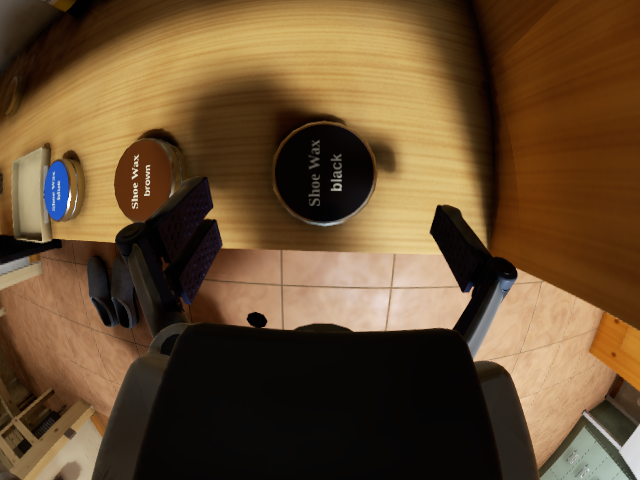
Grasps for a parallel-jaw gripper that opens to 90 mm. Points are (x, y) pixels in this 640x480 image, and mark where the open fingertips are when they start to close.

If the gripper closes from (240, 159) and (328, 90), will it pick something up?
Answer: No

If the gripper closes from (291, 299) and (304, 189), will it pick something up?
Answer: No

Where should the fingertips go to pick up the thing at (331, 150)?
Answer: [[264, 183], [384, 168]]

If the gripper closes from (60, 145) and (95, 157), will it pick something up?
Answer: No

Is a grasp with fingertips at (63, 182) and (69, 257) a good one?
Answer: No

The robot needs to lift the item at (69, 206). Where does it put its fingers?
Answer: [[69, 228], [70, 151]]

